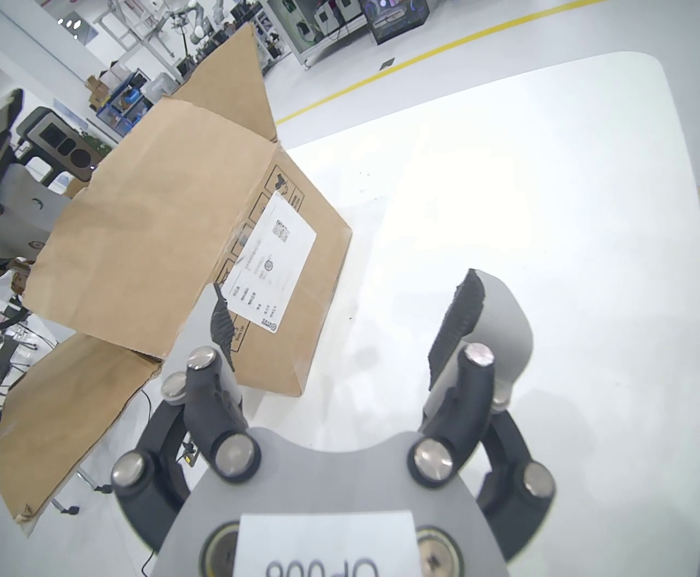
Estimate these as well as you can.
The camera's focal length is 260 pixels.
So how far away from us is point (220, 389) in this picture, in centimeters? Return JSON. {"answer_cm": 7.1}
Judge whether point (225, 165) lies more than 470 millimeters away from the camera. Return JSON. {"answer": false}
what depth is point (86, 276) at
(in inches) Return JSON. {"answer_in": 7.7}
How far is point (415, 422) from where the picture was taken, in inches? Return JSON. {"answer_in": 8.8}
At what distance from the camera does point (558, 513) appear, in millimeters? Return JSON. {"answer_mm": 147}
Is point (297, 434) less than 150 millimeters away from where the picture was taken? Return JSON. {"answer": false}
